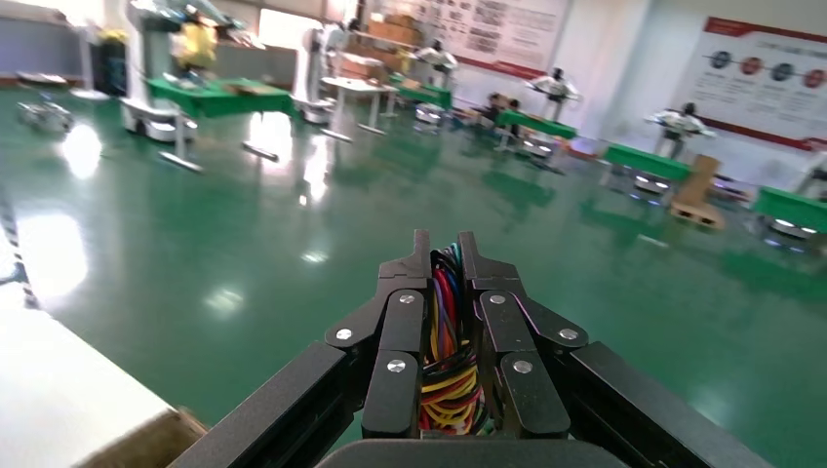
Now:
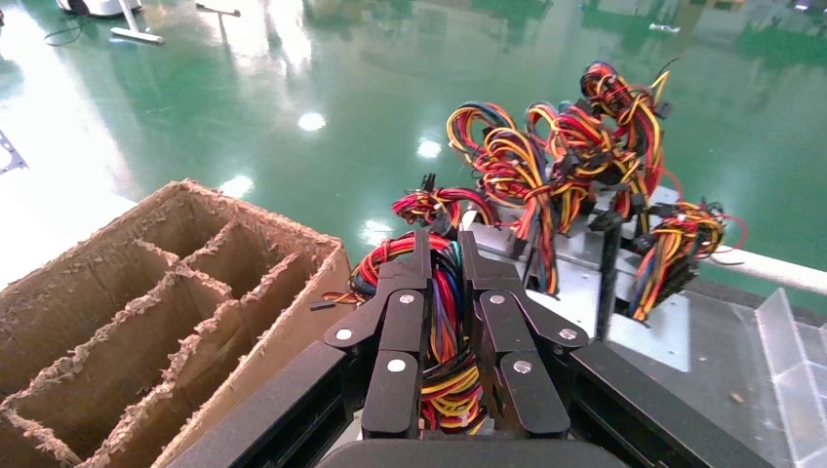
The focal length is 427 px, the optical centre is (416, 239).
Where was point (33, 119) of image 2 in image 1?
[56, 222]
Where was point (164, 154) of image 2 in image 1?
[166, 278]
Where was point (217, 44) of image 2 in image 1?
[250, 182]
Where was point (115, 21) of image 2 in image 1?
[166, 146]
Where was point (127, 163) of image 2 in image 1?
[127, 281]
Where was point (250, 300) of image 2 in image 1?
out of view
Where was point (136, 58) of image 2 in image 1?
[171, 182]
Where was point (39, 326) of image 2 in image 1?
out of view
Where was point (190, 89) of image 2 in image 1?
[211, 218]
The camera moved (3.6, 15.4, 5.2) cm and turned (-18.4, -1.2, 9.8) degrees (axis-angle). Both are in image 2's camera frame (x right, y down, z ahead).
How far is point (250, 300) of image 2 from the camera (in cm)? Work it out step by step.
Match in image 1: out of view, so can't triangulate
Depth ≈ 44.7 cm
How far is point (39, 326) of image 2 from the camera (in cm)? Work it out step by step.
Match in image 1: out of view, so can't triangulate
Depth ≈ 43.3 cm
